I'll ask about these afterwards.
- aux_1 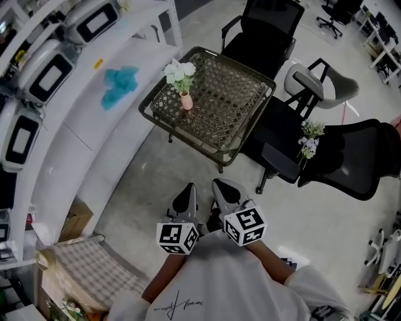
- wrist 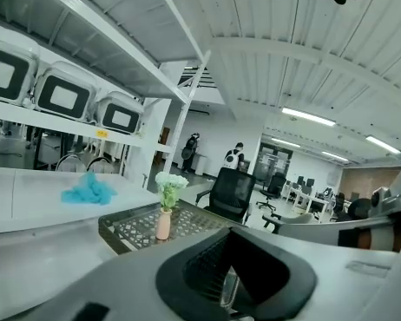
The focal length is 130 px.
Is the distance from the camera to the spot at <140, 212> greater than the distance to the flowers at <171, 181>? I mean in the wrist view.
Yes
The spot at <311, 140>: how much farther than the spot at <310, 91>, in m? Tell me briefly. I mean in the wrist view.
The gap is 1.73 m.
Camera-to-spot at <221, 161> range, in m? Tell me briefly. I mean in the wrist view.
Depth: 4.08 m.
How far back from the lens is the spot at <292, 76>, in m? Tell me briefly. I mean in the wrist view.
1.81 m from the camera.
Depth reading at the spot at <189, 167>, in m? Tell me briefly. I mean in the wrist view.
I'd estimate 4.46 m.
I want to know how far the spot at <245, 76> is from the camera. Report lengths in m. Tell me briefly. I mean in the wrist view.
It's 2.46 m away.
